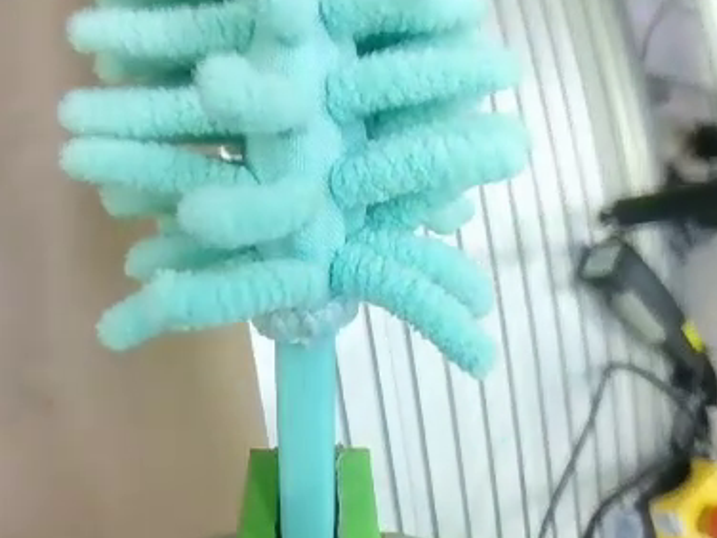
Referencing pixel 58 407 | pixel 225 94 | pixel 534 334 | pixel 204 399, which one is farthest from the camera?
pixel 534 334

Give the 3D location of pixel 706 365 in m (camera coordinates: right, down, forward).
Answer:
(0.346, 0.089, 0.623)

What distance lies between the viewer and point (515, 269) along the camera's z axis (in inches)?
21.34

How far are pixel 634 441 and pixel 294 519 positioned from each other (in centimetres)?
56.1

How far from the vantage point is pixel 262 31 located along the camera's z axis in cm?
9.1

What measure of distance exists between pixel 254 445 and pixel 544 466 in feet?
1.12

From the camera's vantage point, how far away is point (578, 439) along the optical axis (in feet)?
1.83

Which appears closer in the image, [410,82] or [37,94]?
[410,82]

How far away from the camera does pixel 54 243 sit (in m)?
0.24

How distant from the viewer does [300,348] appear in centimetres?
11.0

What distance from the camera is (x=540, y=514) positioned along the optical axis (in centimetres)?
53.1

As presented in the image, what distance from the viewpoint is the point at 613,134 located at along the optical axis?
2.036 ft

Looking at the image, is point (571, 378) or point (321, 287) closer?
point (321, 287)

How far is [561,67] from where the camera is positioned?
59.6 cm

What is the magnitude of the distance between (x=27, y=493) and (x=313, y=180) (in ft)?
0.65

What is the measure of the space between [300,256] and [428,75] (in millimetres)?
32

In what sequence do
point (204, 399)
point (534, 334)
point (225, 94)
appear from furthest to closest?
1. point (534, 334)
2. point (204, 399)
3. point (225, 94)

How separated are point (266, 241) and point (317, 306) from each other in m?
0.01

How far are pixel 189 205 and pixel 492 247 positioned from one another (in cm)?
45.7

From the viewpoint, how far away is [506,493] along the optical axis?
0.52 m

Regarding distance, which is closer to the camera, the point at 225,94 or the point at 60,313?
the point at 225,94

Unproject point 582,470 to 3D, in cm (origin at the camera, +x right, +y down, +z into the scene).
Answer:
(19.5, 16.9, 55.8)

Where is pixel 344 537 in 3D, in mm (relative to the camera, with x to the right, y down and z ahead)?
(-2, 47, 115)
